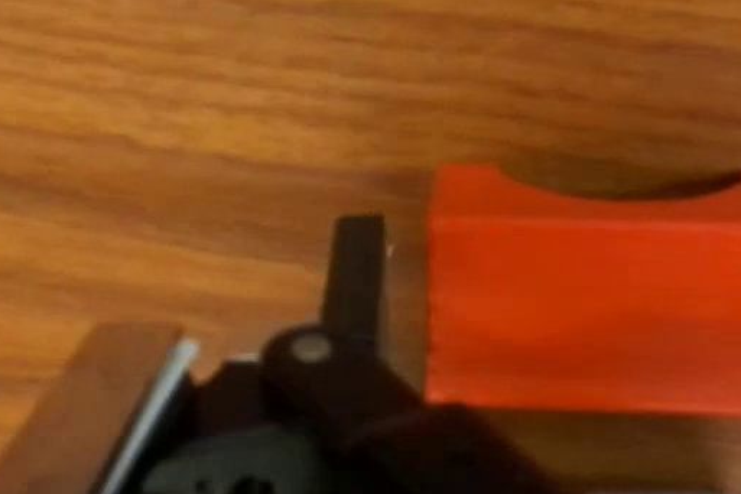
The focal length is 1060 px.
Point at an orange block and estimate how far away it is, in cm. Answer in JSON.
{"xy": [639, 319], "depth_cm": 15.0}
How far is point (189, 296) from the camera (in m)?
0.19
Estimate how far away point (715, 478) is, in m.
0.19
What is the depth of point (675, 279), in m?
0.15
